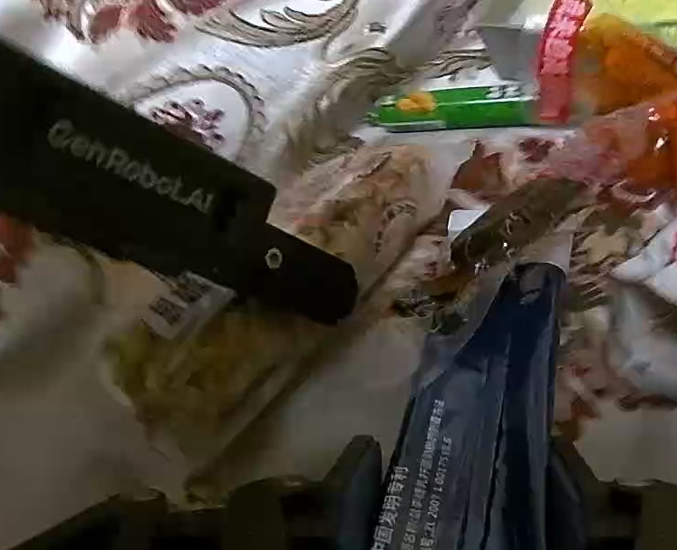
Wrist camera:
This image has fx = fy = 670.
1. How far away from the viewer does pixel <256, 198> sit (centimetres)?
Pixel <256, 198> sits about 12.5 cm away.
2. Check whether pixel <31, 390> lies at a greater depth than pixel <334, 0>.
No.
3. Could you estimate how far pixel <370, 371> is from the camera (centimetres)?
Its depth is about 19.8 cm.
